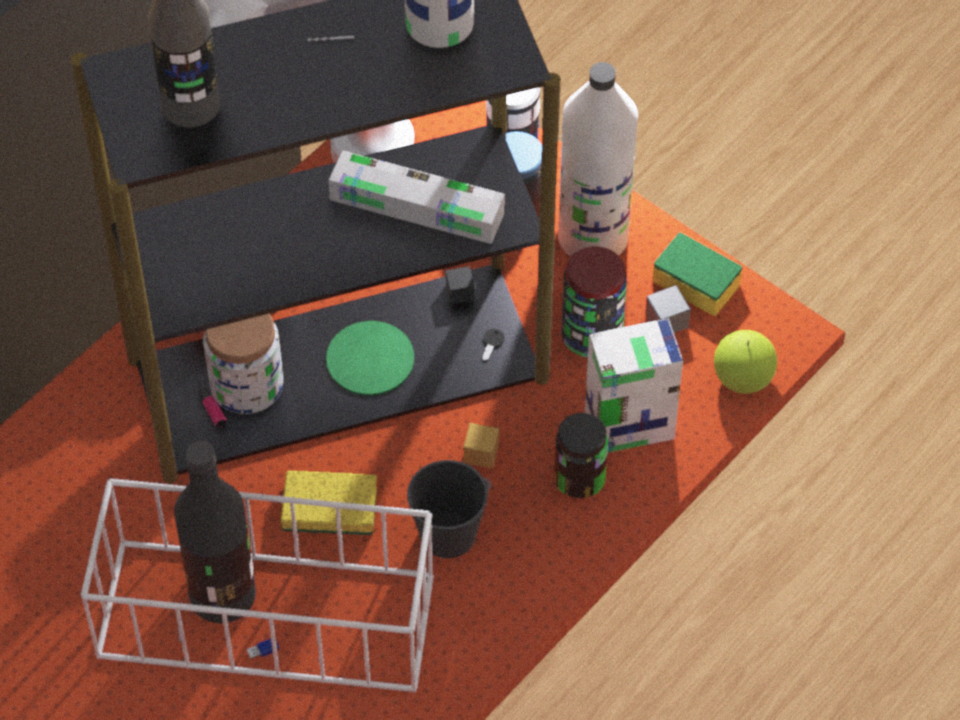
The jar at (580, 455) is roughly 0.06 m across.
The camera sees the jar at (580, 455) at a depth of 3.10 m.
The range from the camera to the bottle at (597, 164) is 3.20 m.
